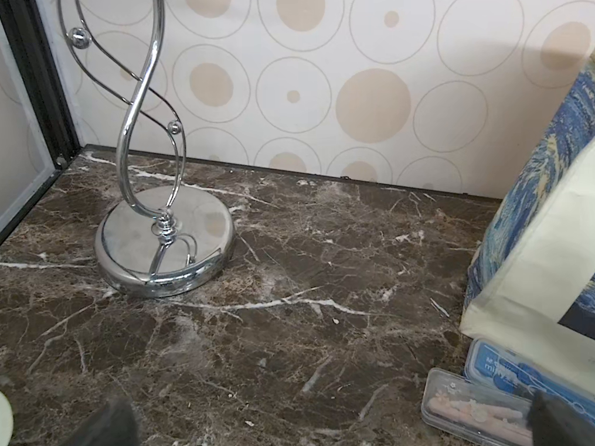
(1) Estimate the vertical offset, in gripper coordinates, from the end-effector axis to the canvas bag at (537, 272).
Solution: down: 11.8 cm
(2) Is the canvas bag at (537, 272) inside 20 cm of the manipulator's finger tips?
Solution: no
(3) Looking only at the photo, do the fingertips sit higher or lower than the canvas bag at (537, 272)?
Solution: lower
